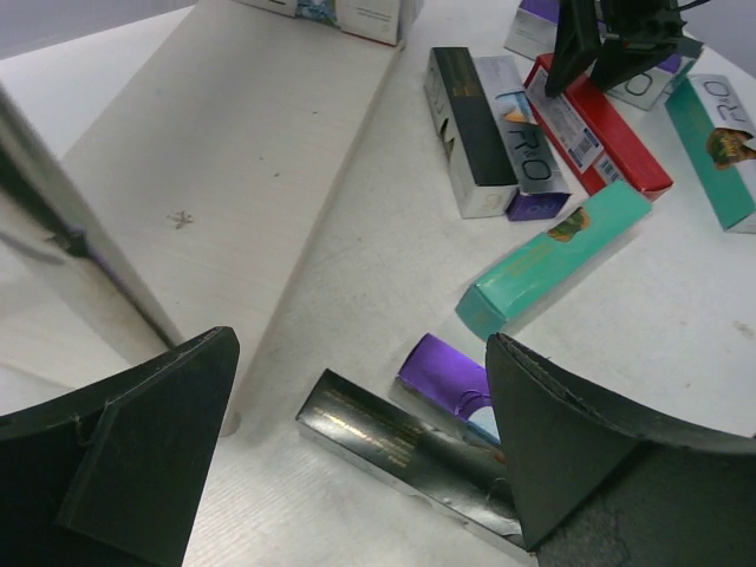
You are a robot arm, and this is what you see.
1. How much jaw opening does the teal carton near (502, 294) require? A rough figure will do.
4 centimeters
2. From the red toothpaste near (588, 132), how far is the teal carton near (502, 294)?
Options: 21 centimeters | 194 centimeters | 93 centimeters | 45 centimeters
21 centimeters
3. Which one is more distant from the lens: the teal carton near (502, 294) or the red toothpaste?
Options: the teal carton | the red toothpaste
the red toothpaste
